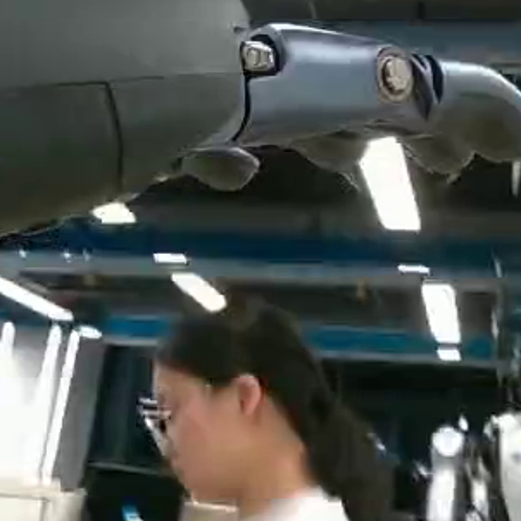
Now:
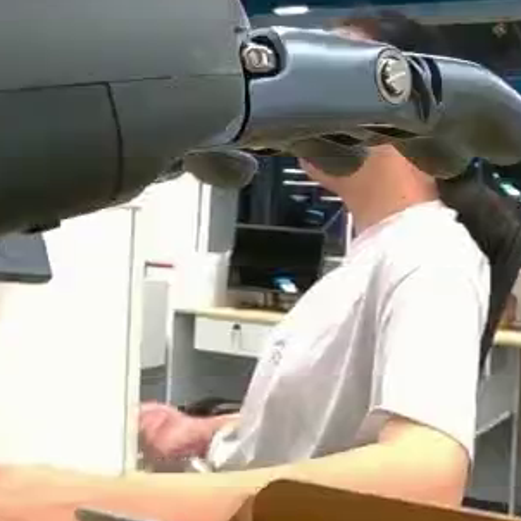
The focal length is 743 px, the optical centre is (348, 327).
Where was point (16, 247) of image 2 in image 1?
out of view
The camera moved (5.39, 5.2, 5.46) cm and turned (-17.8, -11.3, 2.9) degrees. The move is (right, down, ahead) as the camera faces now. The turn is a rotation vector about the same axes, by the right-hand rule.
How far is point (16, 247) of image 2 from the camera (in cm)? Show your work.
Match in image 1: out of view, so can't triangulate
Depth ≈ 45.7 cm
